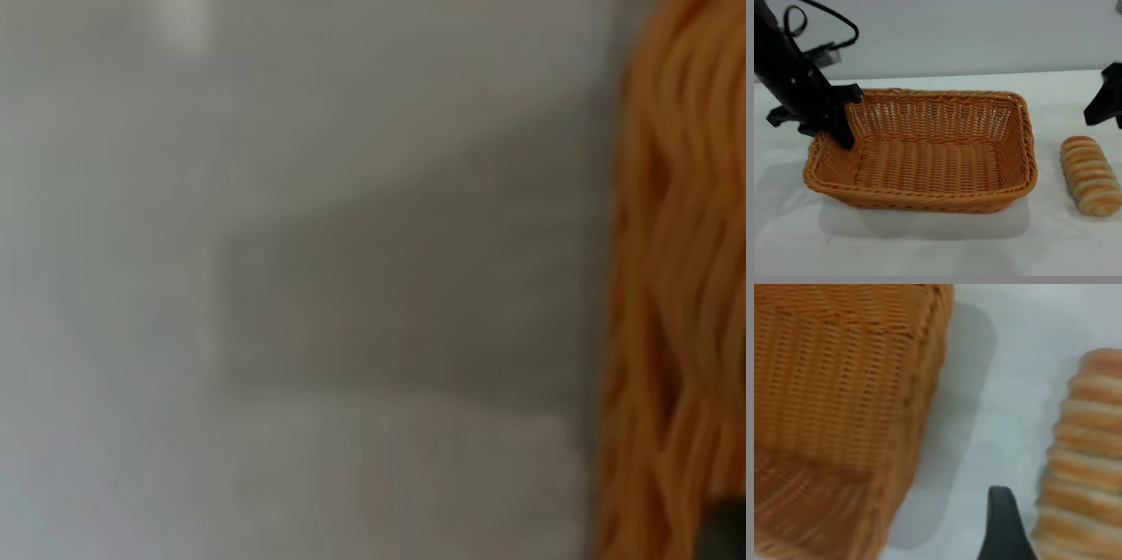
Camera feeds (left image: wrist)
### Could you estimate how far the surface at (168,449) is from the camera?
178 mm, roughly.

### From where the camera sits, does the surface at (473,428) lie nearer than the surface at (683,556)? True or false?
False

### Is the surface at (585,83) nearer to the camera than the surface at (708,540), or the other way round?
The nearer one is the surface at (708,540).

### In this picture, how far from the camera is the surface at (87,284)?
About 169 mm from the camera.

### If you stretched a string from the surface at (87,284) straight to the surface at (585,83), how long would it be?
Roughly 68 mm in a straight line.

